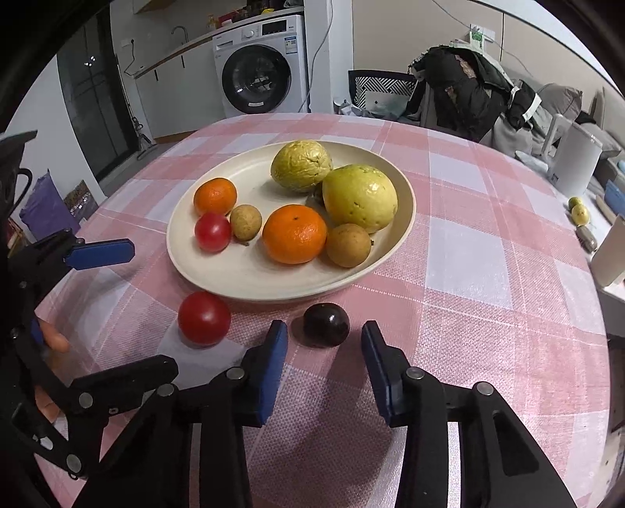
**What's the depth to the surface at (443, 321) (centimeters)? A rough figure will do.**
14

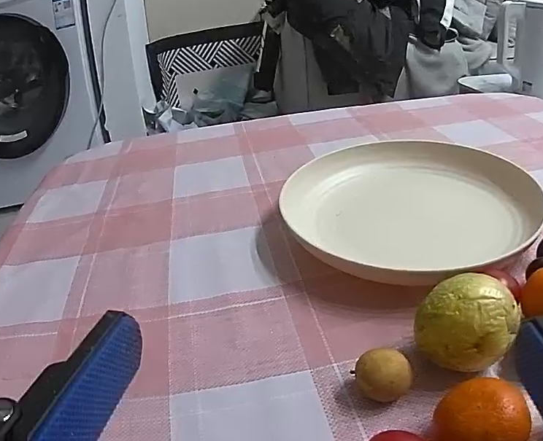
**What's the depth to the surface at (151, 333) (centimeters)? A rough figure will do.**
30

